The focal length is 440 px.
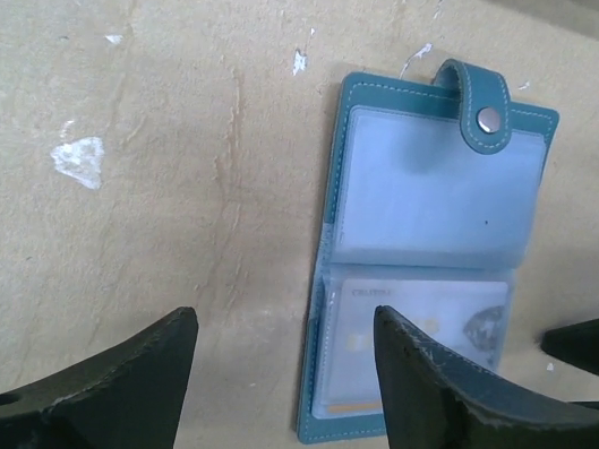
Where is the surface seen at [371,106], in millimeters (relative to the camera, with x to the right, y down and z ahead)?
(27, -44, 167)

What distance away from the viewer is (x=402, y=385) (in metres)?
0.105

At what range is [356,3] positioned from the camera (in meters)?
0.170

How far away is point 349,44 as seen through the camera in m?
0.172

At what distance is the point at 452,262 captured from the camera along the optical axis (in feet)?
0.623

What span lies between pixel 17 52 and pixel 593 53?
24.0 cm

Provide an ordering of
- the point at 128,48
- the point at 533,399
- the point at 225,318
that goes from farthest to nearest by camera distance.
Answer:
1. the point at 225,318
2. the point at 128,48
3. the point at 533,399

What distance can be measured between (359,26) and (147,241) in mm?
115

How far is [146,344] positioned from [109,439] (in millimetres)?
27

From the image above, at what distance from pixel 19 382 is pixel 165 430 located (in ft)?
0.259

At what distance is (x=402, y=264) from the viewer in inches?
7.17

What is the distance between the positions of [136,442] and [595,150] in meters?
0.239

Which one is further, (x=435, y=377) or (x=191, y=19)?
(x=191, y=19)

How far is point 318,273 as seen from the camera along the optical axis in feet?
0.591

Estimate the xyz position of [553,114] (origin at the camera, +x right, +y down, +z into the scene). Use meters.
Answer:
(0.114, -0.049, 0.197)

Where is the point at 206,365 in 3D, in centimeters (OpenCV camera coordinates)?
(-3.8, 5.7, 17.7)

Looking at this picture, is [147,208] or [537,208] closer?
[147,208]

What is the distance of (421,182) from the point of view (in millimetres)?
177

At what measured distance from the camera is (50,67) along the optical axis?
143 millimetres

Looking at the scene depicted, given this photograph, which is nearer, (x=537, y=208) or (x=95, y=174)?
(x=95, y=174)

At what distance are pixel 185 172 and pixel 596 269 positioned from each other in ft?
0.725

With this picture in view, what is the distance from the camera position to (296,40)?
166 millimetres

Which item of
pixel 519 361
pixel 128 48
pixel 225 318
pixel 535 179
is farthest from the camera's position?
pixel 519 361
